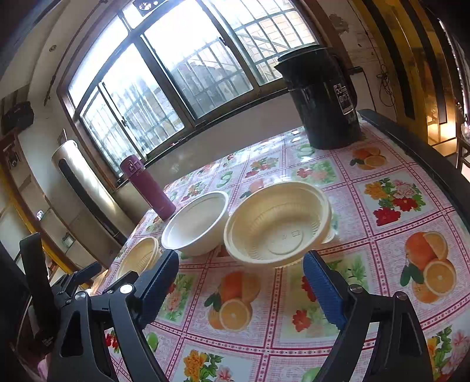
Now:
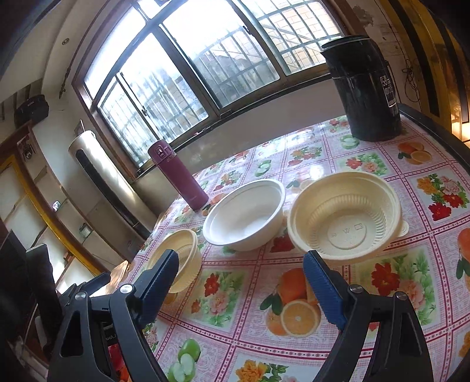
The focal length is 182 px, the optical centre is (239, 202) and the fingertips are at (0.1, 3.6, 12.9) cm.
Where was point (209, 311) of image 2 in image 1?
[166, 308]
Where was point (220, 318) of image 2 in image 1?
[174, 313]
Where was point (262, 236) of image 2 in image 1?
[202, 243]
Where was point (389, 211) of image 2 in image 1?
[321, 218]
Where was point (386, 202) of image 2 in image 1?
[320, 209]
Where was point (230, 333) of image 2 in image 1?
[181, 326]
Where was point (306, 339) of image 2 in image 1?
[239, 333]
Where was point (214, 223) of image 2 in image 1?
[172, 231]
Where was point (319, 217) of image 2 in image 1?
[261, 225]
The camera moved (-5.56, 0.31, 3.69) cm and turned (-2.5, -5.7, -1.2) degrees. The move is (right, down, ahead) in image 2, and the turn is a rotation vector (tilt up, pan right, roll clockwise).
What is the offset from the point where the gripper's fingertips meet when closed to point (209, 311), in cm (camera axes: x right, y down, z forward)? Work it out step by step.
In image 1: (166, 308)
Lens distortion: too large to triangulate
Depth ≈ 22.8 cm
Right of the camera ≈ -4.4 cm
Down from the camera ≈ 15.9 cm
From the fingertips = (right, down, depth) - fingertips = (-4.4, 15.9, 22.8) - (0.1, 3.6, 12.9) = (-4.5, 12.3, 9.9) cm
Would closing now pinch that exact spot? no
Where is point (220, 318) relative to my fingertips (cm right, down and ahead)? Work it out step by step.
In image 1: (174, 313)
Lens distortion: too large to triangulate
Depth ≈ 21.1 cm
Right of the camera ≈ -2.6 cm
Down from the camera ≈ 15.9 cm
From the fingertips = (right, down, depth) - fingertips = (-2.6, 15.9, 21.1) - (0.1, 3.6, 12.9) = (-2.7, 12.3, 8.2) cm
Would closing now pinch that exact spot? no
